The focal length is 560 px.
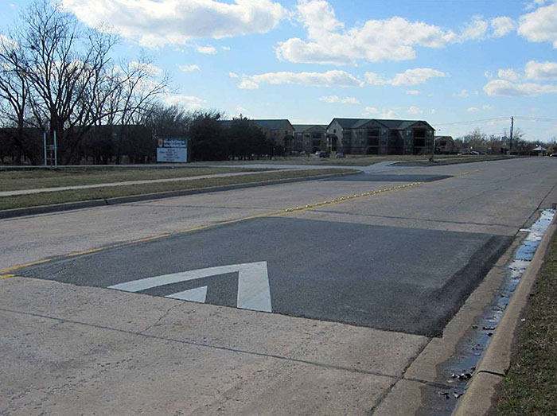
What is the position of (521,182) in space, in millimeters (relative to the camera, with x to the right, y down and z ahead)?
(12504, -1310, 28641)

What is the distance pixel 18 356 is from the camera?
460 centimetres

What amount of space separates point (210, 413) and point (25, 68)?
5682 cm

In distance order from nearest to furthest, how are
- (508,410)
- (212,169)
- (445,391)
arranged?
(508,410)
(445,391)
(212,169)

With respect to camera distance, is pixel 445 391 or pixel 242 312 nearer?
pixel 445 391

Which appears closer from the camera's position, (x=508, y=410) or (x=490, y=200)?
(x=508, y=410)

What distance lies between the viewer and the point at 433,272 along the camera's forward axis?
25.6ft

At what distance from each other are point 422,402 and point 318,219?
29.1ft

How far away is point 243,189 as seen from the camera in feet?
73.1

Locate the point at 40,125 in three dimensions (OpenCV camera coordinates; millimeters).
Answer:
(-24209, -8406, 56562)

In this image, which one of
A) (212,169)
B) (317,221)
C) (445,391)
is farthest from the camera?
(212,169)

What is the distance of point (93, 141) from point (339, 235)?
62878 mm

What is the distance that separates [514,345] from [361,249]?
4662mm

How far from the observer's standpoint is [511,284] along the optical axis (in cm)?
759

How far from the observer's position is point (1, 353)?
467cm

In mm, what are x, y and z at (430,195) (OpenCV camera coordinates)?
(5343, -449, 19625)

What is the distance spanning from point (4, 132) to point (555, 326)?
62921mm

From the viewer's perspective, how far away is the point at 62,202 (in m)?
15.2

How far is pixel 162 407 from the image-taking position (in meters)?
3.79

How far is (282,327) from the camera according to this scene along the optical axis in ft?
17.9

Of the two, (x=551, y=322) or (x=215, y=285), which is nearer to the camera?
(x=551, y=322)

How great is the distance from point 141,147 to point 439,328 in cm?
6819

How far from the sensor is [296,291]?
6648mm
